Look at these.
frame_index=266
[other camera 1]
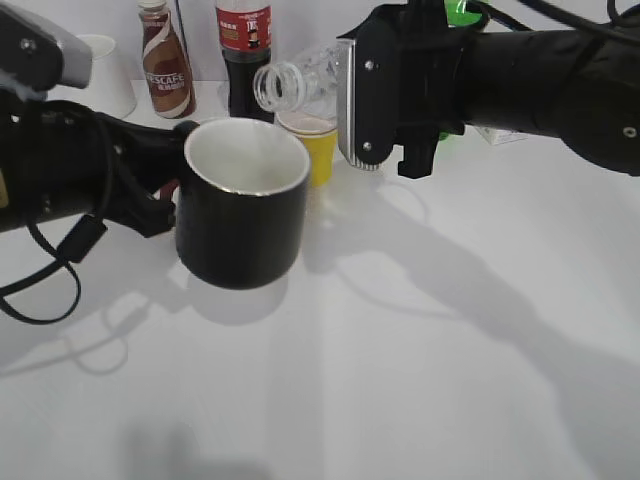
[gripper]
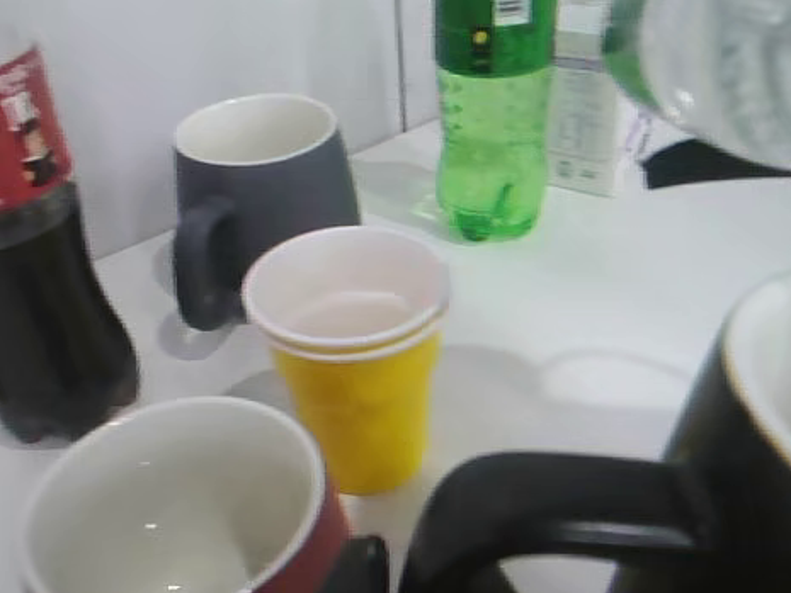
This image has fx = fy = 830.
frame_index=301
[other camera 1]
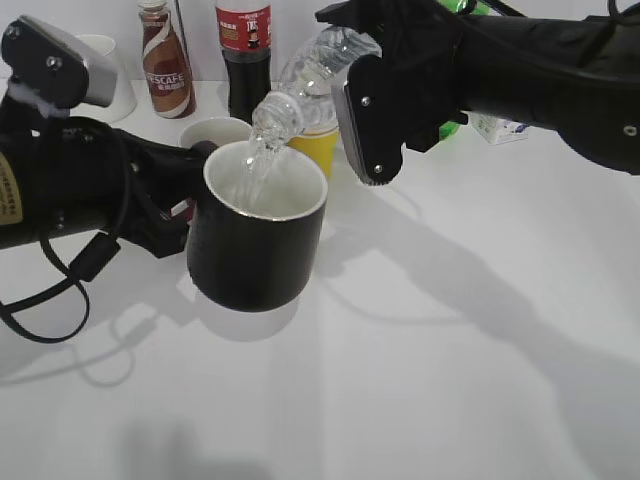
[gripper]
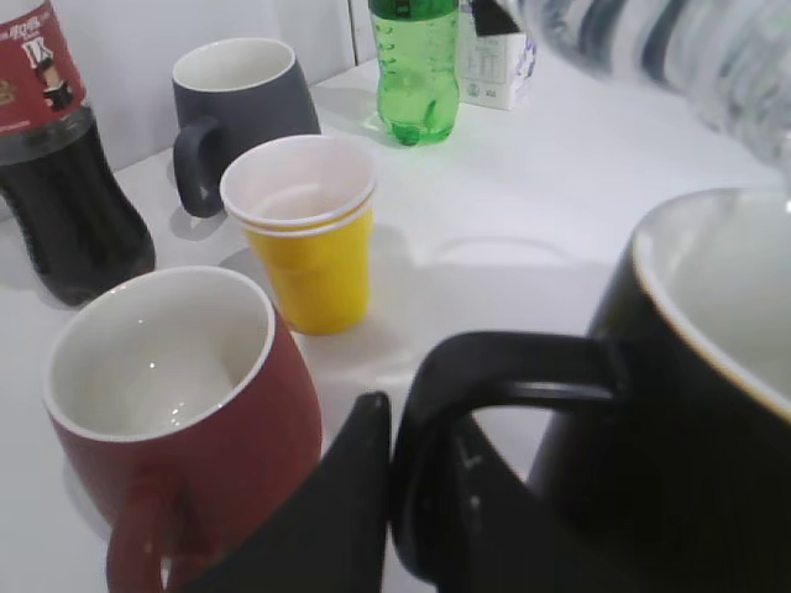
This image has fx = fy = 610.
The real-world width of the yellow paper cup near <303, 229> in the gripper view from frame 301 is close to 6 cm.
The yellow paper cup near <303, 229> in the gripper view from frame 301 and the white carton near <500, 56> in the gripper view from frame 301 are 26 cm apart.
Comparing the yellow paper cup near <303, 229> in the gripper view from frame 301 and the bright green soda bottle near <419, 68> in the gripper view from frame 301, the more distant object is the bright green soda bottle.
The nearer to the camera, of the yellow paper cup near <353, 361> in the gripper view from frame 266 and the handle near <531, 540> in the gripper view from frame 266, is the handle.
